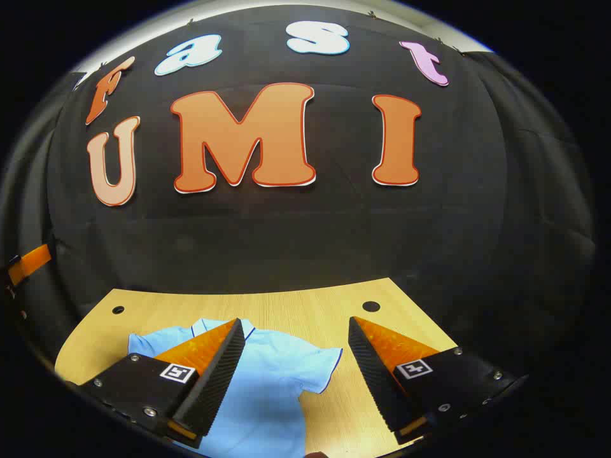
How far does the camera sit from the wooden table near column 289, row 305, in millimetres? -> 546 mm
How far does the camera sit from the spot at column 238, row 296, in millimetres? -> 587 mm
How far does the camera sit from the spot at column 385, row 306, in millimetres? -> 503 mm
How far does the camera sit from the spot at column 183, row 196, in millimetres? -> 444 mm
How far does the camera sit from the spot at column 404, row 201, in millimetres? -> 542 mm
